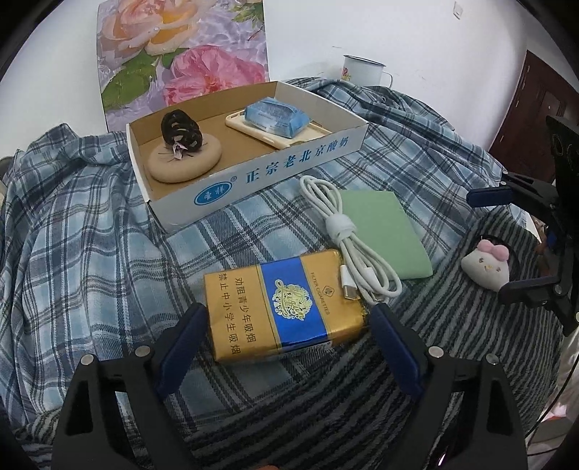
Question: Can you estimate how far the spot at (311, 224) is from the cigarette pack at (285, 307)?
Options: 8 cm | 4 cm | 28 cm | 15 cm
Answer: 8 cm

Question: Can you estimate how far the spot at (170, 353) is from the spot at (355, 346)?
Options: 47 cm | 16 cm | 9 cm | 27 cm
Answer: 9 cm

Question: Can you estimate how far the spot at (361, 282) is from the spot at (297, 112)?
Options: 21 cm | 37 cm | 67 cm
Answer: 21 cm

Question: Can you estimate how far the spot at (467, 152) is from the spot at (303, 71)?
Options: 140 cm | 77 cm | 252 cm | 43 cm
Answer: 43 cm

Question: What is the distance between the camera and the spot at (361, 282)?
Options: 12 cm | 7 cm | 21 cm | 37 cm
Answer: 12 cm

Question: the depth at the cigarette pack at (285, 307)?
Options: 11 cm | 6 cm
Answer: 11 cm

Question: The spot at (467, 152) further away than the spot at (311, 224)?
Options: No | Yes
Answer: Yes

